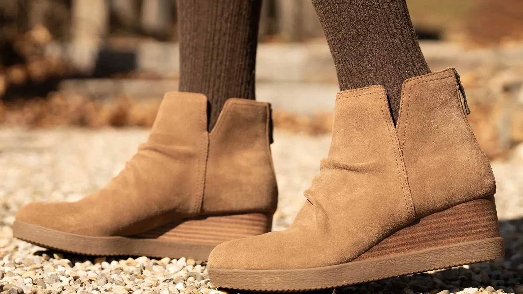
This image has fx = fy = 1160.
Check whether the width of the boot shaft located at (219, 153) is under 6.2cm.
No.
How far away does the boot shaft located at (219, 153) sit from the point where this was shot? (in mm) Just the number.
1158
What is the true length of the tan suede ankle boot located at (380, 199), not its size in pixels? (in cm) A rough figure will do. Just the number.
26
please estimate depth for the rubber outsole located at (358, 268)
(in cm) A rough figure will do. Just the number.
103
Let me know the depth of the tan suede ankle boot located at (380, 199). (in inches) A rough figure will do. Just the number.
41
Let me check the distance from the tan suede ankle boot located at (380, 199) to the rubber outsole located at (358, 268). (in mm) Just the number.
64
